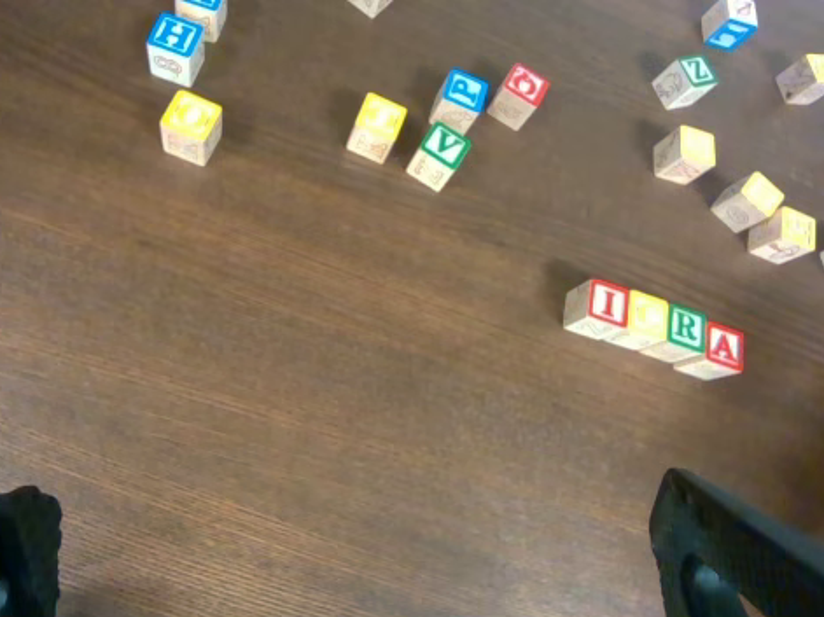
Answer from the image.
The blue-faced cube at (x=175, y=46), left of the hand or right of it? left
The blue-faced cube at (x=175, y=46): how far above or below the gripper axis, as the wrist camera sees it? 6.8 cm up
How far does the TCP still need to travel forward to reach the level of the blue-faced cube at (x=175, y=46)? roughly 34.0 cm
